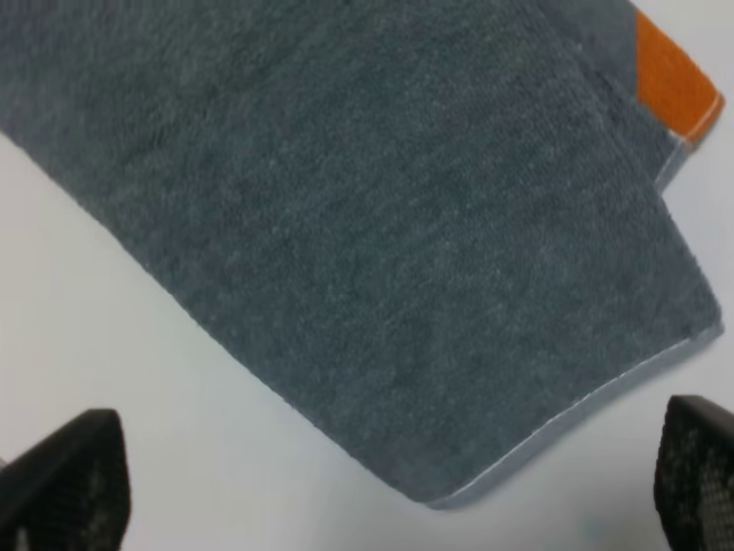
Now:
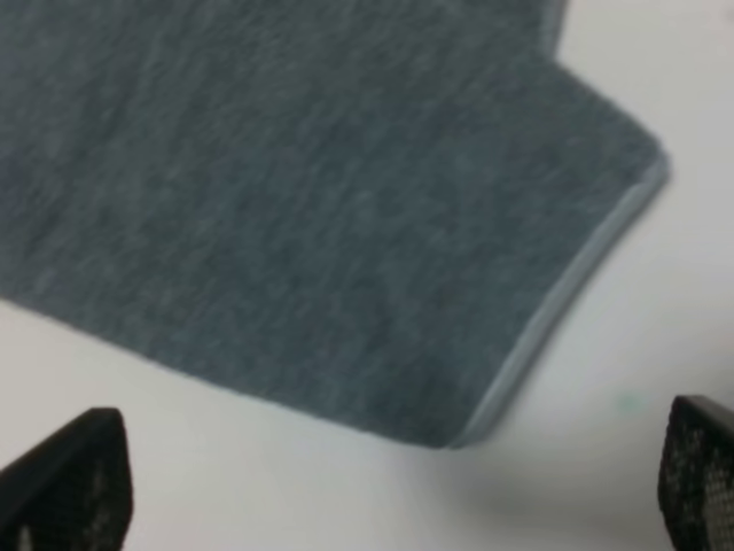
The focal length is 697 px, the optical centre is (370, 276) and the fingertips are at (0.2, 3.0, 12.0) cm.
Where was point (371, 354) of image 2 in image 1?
[394, 388]
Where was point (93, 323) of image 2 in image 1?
[149, 251]
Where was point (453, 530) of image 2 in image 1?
out of view
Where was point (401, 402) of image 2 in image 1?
[403, 445]
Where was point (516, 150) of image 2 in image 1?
[596, 263]
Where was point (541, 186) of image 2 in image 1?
[604, 305]
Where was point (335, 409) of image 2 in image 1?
[339, 425]
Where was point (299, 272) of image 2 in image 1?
[362, 287]
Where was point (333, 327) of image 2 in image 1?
[370, 350]
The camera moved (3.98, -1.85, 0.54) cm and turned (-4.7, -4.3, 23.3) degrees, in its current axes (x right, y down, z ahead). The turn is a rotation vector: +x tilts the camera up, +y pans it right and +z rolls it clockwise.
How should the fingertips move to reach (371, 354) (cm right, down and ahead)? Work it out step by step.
Match in image 1: (394, 388)
Lens distortion: small
Corrected for the turn = (394, 388) rotated by (4.7, 4.3, -23.3) degrees = (476, 303)
Parallax in x = 476 - 371 = 105 px
Pixels from centre = 476 - 370 = 106 px
Depth = (focal length * move right - pixels from centre * move ahead) / parallax = (697 * 3.98 - 106 * 0.54) / 105 = (2774.06 - 57.24) / 105 = 2716.82 / 105 = 25.9 cm
Right of the camera = (x - centre x) * depth / focal length = (371 - 370) * 25.9 / 697 = 0.0 cm
Down from the camera = (y - centre y) * depth / focal length = (354 - 276) * 25.9 / 697 = 2.9 cm
Offset = (right, down, depth) - fingertips = (0.0, 2.9, 25.9) - (0.2, 3.0, 12.0) = (-0.2, -0.1, 13.9) cm
Between the fingers? no
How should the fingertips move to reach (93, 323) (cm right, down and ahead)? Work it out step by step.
Match in image 1: (149, 251)
Lens distortion: small
Corrected for the turn = (149, 251) rotated by (4.7, 4.3, -23.3) degrees = (200, 274)
Parallax in x = 200 - 93 = 107 px
Pixels from centre = 200 - 370 = -170 px
Depth = (focal length * move right - pixels from centre * move ahead) / parallax = (697 * 3.98 - (-170) * 0.54) / 107 = (2774.06 - (-91.8)) / 107 = 2865.86 / 107 = 26.8 cm
Right of the camera = (x - centre x) * depth / focal length = (93 - 370) * 26.8 / 697 = -10.7 cm
Down from the camera = (y - centre y) * depth / focal length = (323 - 276) * 26.8 / 697 = 1.8 cm
Offset = (right, down, depth) - fingertips = (-10.7, 1.8, 26.8) - (0.2, 3.0, 12.0) = (-10.9, -1.2, 14.8) cm
Between the fingers? no
